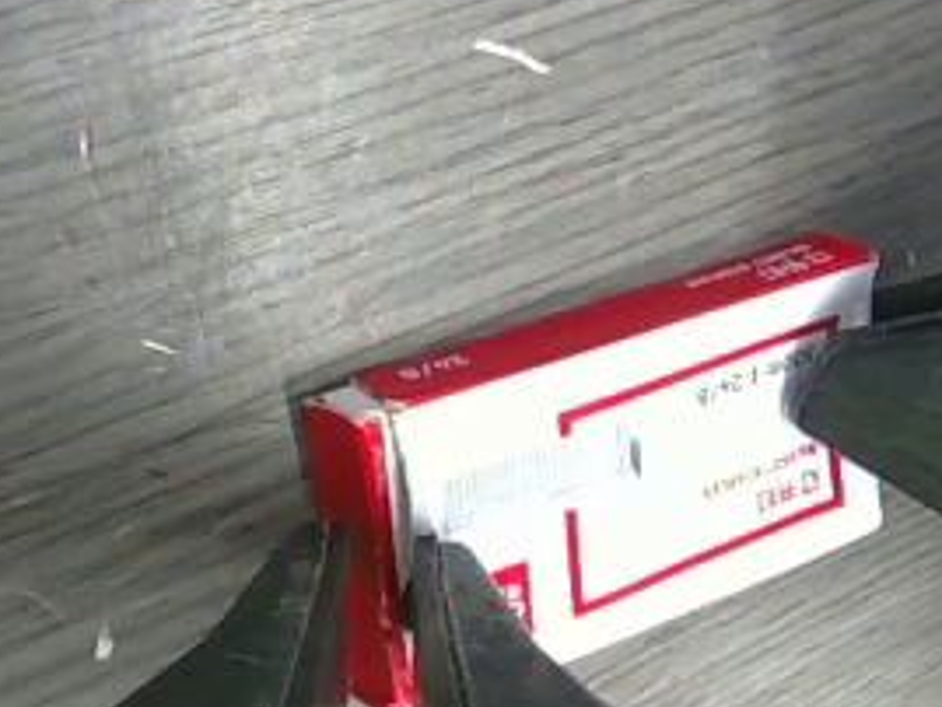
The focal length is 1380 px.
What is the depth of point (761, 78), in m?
0.164
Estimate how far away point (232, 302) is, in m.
0.141
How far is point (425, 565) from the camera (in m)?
0.129
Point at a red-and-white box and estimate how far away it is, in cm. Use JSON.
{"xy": [607, 449], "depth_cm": 15.5}
